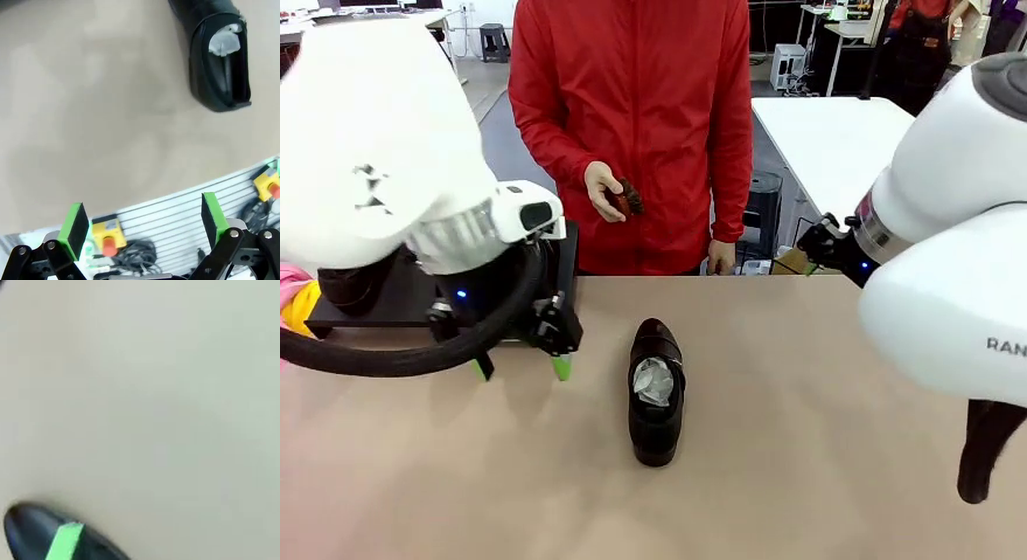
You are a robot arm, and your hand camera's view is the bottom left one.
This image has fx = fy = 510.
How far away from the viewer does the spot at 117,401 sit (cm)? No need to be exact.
Around 43 centimeters.
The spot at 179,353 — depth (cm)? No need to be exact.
40 centimeters from the camera.
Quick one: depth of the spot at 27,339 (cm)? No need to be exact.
The depth is 48 centimeters.
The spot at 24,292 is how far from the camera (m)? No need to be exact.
About 0.48 meters from the camera.
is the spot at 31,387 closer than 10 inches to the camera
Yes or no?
no
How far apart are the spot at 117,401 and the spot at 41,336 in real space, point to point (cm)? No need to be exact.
Around 10 centimeters.
